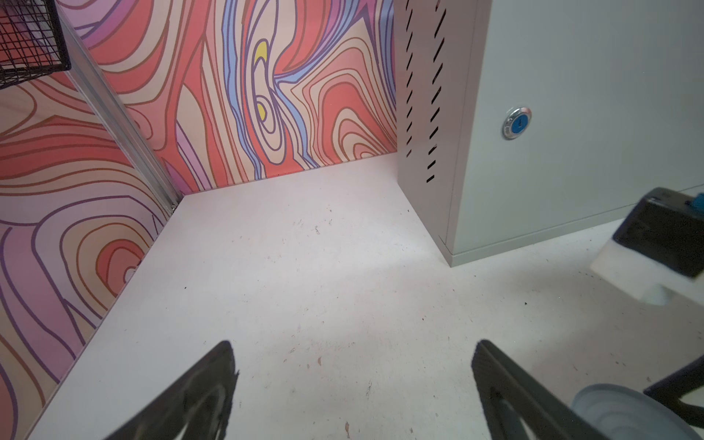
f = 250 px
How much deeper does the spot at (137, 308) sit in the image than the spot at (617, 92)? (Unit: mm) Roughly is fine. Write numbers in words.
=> One hundred twenty-four millimetres.
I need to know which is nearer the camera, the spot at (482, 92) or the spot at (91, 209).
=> The spot at (482, 92).
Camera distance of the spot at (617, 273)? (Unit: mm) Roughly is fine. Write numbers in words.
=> One hundred twenty-eight millimetres.
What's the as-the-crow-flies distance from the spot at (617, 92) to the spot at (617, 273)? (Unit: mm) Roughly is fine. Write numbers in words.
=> Two hundred one millimetres.
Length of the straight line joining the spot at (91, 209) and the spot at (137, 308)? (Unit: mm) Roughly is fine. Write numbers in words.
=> Two hundred six millimetres.
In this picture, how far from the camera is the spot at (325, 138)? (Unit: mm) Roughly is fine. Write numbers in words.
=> Five hundred eighty-nine millimetres.
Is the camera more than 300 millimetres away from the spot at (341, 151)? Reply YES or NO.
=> YES.
